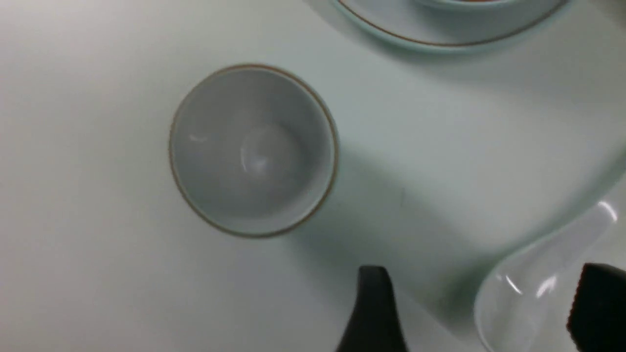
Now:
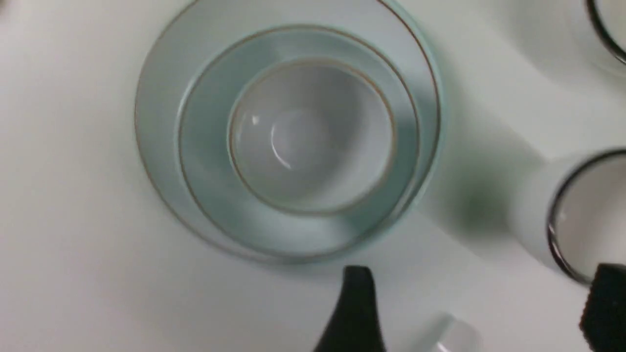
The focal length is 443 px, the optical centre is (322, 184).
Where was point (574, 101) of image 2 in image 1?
out of view
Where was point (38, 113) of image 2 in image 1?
out of view
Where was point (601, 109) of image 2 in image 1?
out of view
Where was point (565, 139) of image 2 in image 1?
out of view
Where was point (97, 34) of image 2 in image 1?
out of view
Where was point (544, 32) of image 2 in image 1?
out of view
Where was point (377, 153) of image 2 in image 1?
out of view
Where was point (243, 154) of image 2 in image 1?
out of view
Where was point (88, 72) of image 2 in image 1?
out of view
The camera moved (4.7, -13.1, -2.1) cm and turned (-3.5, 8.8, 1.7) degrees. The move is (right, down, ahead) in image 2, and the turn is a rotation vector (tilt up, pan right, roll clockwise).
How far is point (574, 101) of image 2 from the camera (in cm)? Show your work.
In image 1: out of view, so can't triangulate
Estimated depth ≈ 29.7 cm
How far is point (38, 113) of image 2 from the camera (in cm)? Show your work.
In image 1: out of view, so can't triangulate
Estimated depth ≈ 26.7 cm
